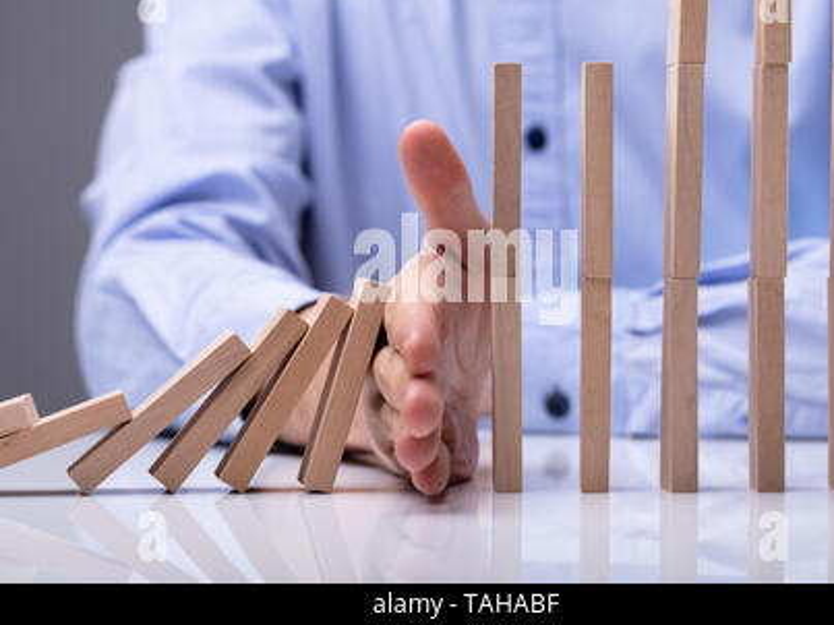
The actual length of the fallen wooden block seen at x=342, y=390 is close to 75 millimeters.
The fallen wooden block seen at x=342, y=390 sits 602 millimeters from the camera.
